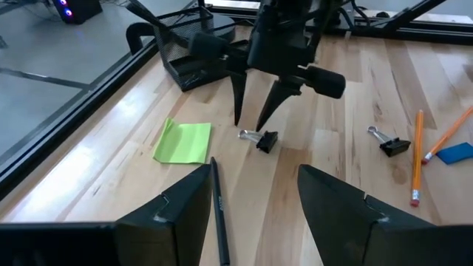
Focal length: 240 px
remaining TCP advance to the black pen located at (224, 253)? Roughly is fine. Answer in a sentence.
Depth-wise, along the approach, the black pen located at (224, 253) lies in front of the fingers by 9 centimetres.
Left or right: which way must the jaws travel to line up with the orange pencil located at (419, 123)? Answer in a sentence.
In this image, the orange pencil located at (419, 123) sits on the gripper's right.
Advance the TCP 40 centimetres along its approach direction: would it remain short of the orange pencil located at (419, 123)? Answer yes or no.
no
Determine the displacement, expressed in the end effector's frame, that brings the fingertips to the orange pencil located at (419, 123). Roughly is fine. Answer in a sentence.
In the gripper's frame, the offset from the fingertips to the orange pencil located at (419, 123) is 27 centimetres to the right, 5 centimetres down and 25 centimetres forward.
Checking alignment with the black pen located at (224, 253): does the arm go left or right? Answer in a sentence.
To reach the black pen located at (224, 253), the hand has to go left.
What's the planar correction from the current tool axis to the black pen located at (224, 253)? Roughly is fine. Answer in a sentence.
Aligning the claw with the black pen located at (224, 253) in the gripper frame takes 2 centimetres to the left and 14 centimetres down.
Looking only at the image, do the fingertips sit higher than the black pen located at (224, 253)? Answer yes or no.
Yes.
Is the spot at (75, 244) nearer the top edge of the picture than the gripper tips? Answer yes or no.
No.
